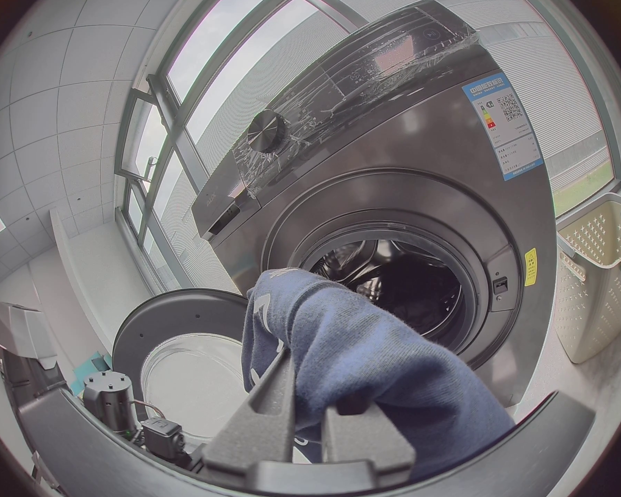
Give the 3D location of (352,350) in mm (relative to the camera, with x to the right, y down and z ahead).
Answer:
(16, 38, 60)

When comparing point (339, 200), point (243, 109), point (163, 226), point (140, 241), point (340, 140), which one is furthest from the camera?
point (140, 241)

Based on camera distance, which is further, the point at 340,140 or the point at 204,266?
the point at 204,266

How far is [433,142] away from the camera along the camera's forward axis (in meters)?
0.151

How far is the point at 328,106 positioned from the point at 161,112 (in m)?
2.016

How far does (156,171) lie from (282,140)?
239.2 cm

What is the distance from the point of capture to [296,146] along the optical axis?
209mm

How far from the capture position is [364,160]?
19.2 centimetres

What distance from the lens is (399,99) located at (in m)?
0.143

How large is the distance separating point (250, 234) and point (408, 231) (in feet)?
0.843

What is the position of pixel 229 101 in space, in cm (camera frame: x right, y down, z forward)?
(-58.6, -108.4, 101.5)

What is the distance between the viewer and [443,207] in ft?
0.589

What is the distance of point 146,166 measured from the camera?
156.0 cm

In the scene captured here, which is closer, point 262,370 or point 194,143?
point 262,370

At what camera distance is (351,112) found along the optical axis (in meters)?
0.168

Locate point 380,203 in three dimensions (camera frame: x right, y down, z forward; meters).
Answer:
(0.087, -0.056, 0.212)

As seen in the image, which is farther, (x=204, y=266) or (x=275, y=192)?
(x=204, y=266)

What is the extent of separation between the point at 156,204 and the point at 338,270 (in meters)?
2.674

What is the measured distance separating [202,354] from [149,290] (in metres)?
3.878

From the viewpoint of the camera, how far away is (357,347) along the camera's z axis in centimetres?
6.0

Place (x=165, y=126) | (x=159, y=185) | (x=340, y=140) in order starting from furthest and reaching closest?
(x=159, y=185), (x=165, y=126), (x=340, y=140)

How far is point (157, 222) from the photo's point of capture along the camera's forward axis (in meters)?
2.071

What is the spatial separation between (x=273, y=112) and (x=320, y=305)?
24.1cm
